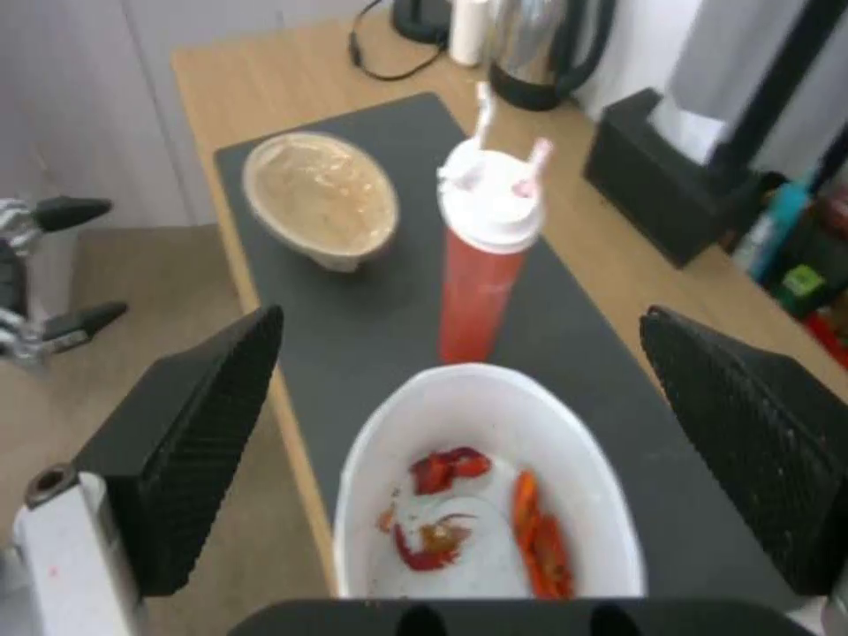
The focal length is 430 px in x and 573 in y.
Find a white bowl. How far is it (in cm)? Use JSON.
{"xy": [487, 407], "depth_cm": 41.5}
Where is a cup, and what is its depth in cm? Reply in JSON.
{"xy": [493, 222], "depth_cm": 34.8}
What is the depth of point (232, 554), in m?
1.120
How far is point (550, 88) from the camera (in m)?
0.787
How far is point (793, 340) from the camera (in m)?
0.590
